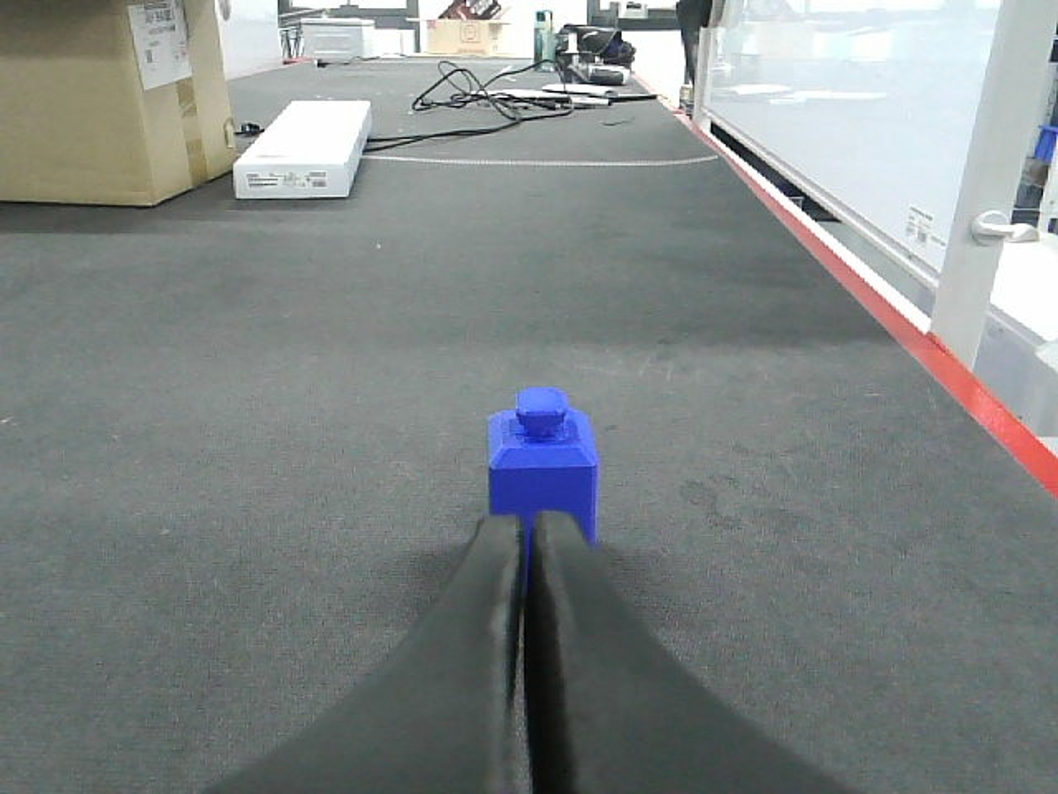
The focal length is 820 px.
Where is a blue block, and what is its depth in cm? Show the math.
Position in the image: (543, 470)
Opposite edges: (488, 465), (599, 465)
Size in pixels = 599 − 488 = 111 px
Real size ≈ 4.6 cm
Depth = focal length × real size ÷ size in pixels = 820 × 4.6 ÷ 111 = 34.0 cm
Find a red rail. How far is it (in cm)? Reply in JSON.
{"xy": [924, 356], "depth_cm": 61.2}
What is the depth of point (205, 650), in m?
0.336
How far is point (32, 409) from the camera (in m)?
0.523
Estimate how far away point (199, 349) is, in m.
0.613
